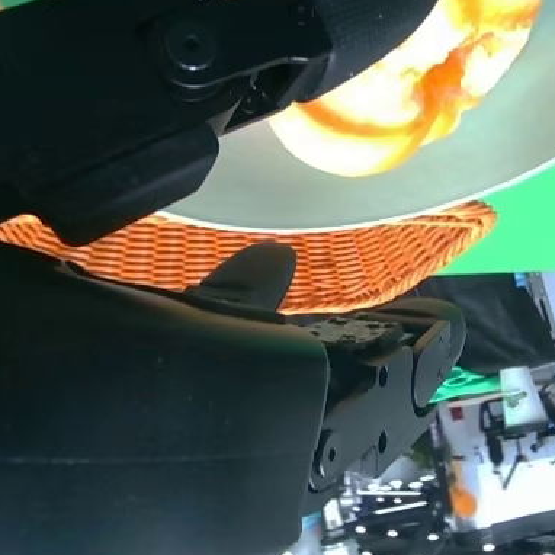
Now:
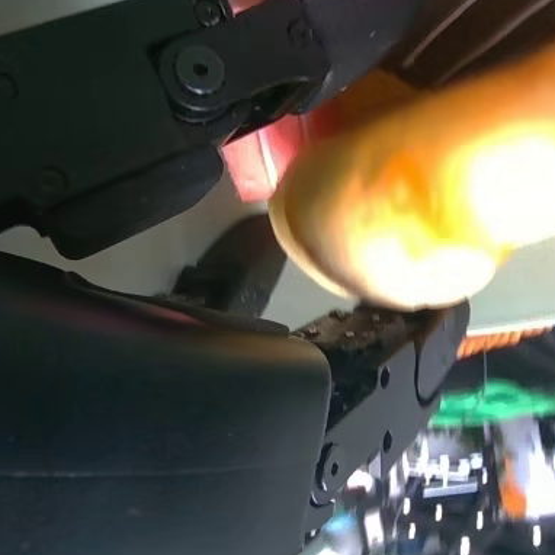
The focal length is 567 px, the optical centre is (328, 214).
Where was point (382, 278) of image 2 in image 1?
[369, 110]
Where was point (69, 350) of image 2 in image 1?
on the gripper
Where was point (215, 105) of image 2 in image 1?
on the gripper
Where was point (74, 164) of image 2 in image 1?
on the gripper
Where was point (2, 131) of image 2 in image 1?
on the gripper
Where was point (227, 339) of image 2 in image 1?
on the gripper
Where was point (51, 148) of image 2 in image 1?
on the gripper
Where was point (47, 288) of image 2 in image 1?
on the gripper
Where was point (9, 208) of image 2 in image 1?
on the gripper
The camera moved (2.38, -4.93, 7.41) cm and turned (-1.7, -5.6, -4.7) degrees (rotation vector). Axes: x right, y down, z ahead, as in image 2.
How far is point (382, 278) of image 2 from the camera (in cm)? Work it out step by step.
In image 1: (369, 110)
Lens distortion: small
With the camera's turn undone = (369, 110) rotated by (1.7, 5.6, 4.7) degrees = (435, 97)
Shift in y = 97 − 278 = -181 px
Pixels from centre = 97 − 214 = -117 px
Depth = (focal length × move down − pixels from centre × move ahead) / shift = (567 × (-4.93) − (-117) × 7.41) / (-181) = (-2795.31 − (-866.97)) / (-181) = -1928.34 / (-181) = 10.7 cm
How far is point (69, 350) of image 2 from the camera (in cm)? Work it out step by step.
In image 1: it moves with the camera, so can't triangulate
Depth by eye ≈ 5.2 cm
